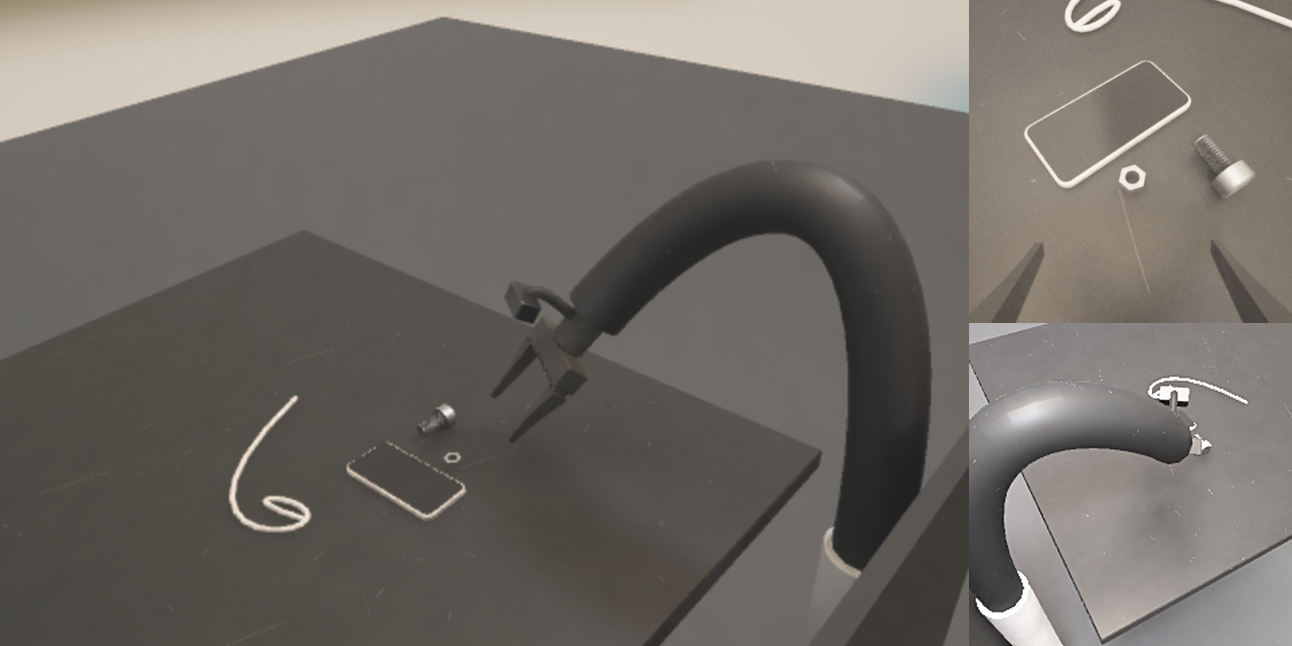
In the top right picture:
[request] Roughly how far is the phone at x=1105, y=122 from the spot at pixel x=1020, y=24 in the actual scene? (Unit: centimeters)
[reply] About 17.4 cm.
[request] the depth at the phone at x=1105, y=122? (Unit: centimeters)
[reply] About 24.4 cm.
[request] the depth at the bolt at x=1221, y=165? (Unit: centimeters)
[reply] About 21.3 cm.
[request] What depth does the camera see the spot at pixel x=1201, y=299 at? (Unit: centimeters)
[reply] About 18.9 cm.
[request] Which one is less deep in the scene, the nut at x=1134, y=173 or the spot at pixel x=1029, y=21?
[reply] The nut at x=1134, y=173.
